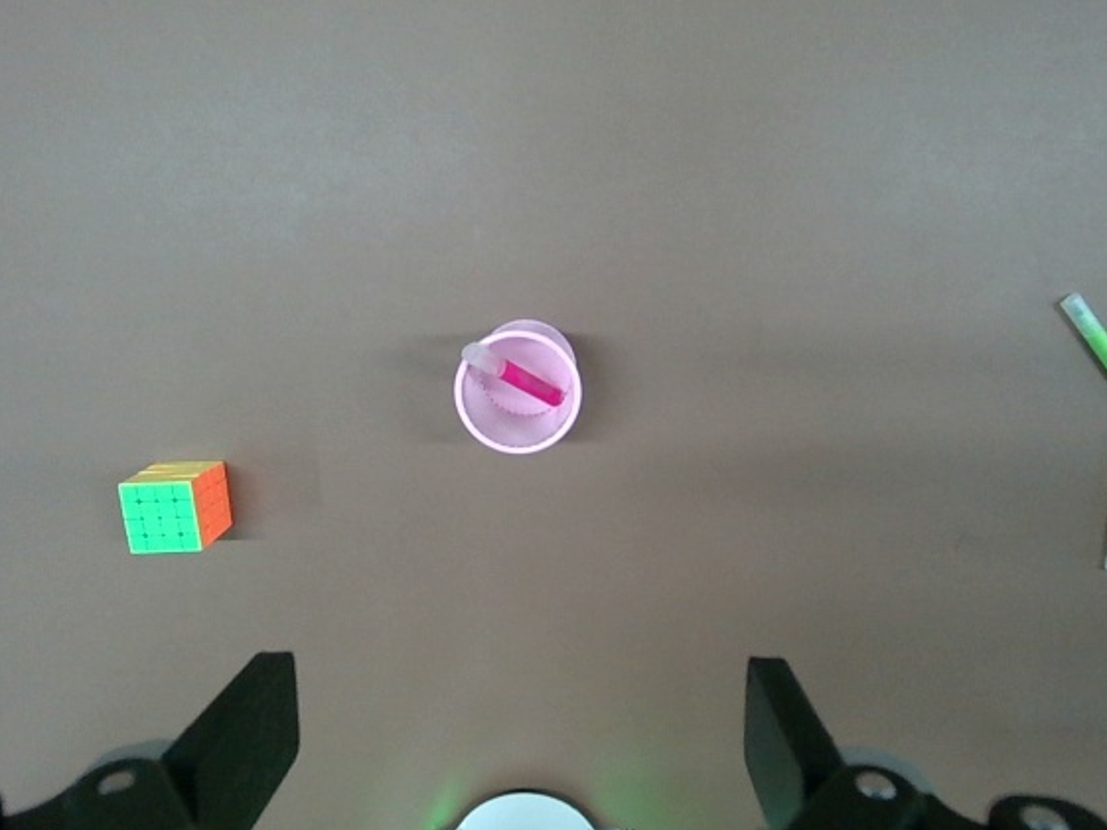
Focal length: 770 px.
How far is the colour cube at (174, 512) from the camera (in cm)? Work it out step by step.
True size ~ 7.5 cm
Edges: (172, 462), (177, 550)
Apparent size = sqrt((177 - 172)**2 + (550 - 462)**2) = 88 px
Distance from the camera = focal length * true size / apparent size = 770 * 7.5 / 88 = 65.6 cm
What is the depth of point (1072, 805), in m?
0.099
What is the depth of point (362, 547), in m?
0.676
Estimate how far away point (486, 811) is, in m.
0.719
